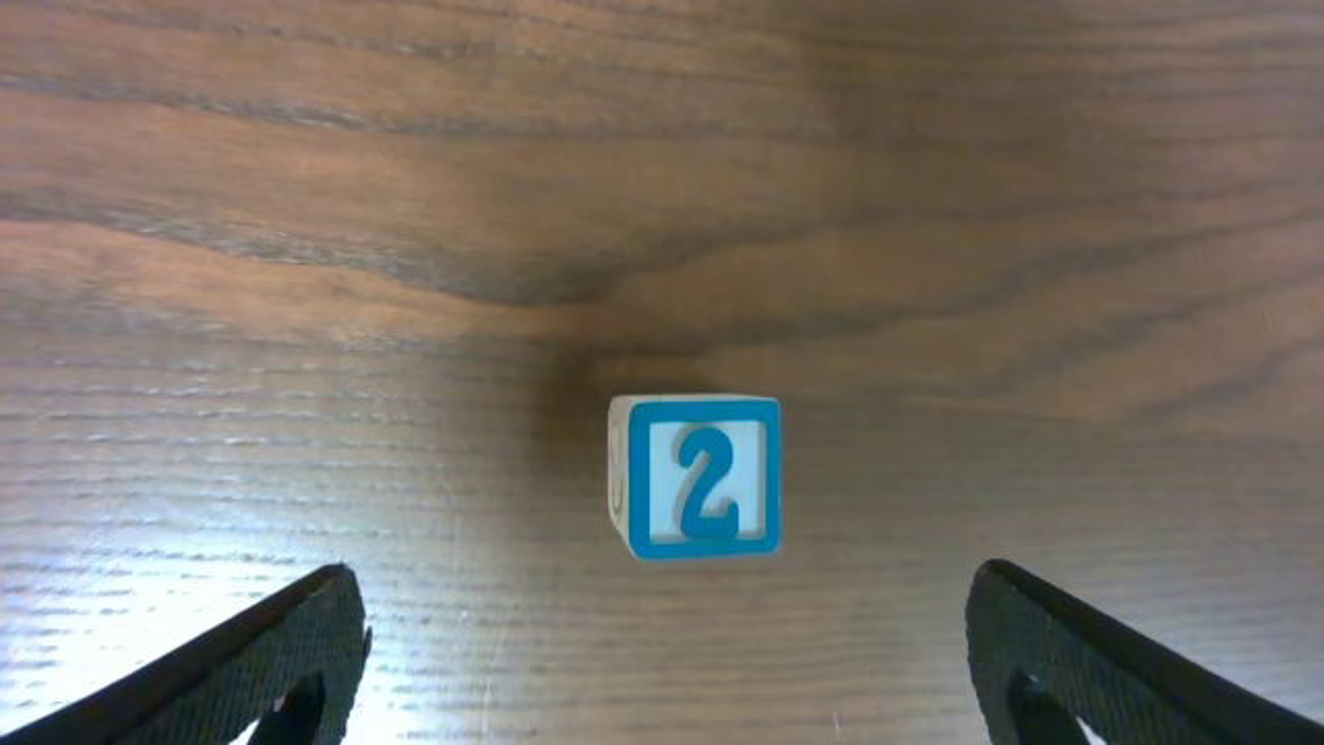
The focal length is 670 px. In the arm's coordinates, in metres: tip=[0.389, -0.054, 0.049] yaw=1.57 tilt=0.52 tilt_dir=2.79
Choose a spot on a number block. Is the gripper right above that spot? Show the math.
Number block: pixel (691, 443)
Going straight down, the gripper lands at: (606, 538)
Gap right in the image: about 0.012 m
Gap up in the image: about 0.022 m
Image right, in the arm's axes = (cos(yaw), sin(yaw)) = (cos(1.57), sin(1.57)) = (0.001, 1.000)
Image up, in the arm's axes = (-sin(yaw), cos(yaw)) = (-1.000, 0.001)
Move = gap right * image right + gap up * image up = 0.012 * (0.001, 1.000) + 0.022 * (-1.000, 0.001) = (-0.022, 0.012) m
Goal = tip + move = (0.389, -0.054) + (-0.022, 0.012) = (0.367, -0.042) m
Distance to move = sqrt((-0.022)^2 + 0.012^2) = 0.025 m
Lined up (within 0.02 m)? 0.025 >= 0.02, so no
